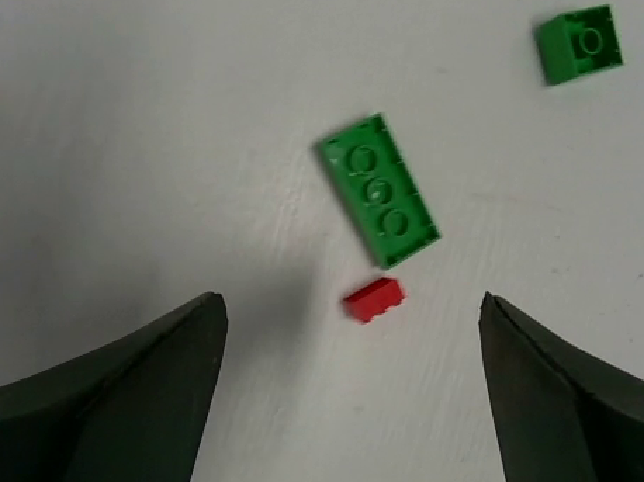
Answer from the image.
If the gripper's fingertips can travel only 200 mm, is the long green brick at 378,190 out of reach? Write 1 for yes and 0 for no. 0
Which way in the image, up or down, should the robot move the tiny red brick at 373,300 to put it at the long green brick at 378,190? up
